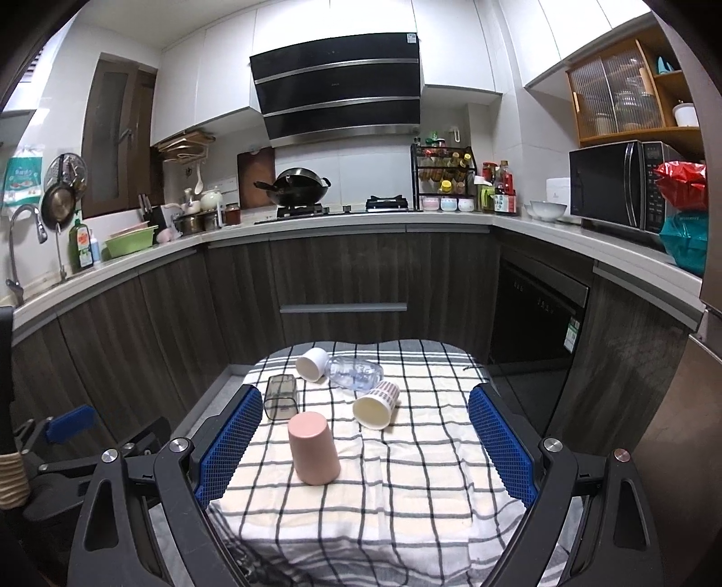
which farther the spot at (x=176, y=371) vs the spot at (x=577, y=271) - the spot at (x=176, y=371)
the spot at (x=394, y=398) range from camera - 51.7 cm
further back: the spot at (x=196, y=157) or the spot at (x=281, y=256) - the spot at (x=196, y=157)
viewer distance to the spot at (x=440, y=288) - 119.2 cm
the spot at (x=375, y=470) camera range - 39.7 cm
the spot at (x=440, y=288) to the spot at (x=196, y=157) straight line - 175.3 cm
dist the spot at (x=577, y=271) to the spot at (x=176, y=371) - 147.9 cm
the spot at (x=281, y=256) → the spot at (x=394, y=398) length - 90.2 cm
